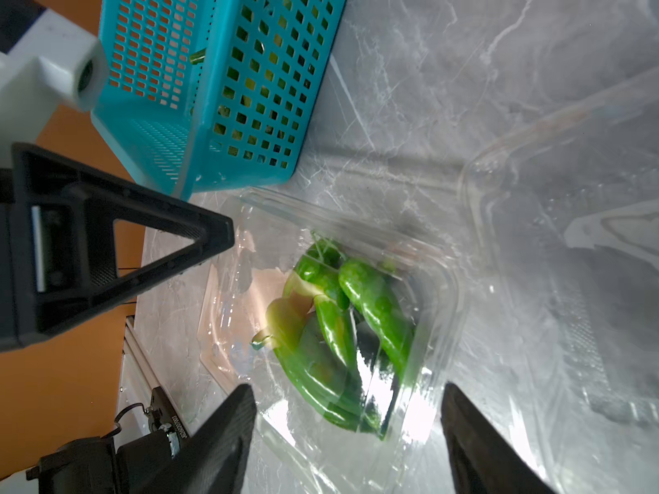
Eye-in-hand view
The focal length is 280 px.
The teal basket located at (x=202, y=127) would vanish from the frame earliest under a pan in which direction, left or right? Right
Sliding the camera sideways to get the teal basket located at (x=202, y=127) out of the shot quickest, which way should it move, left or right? Right
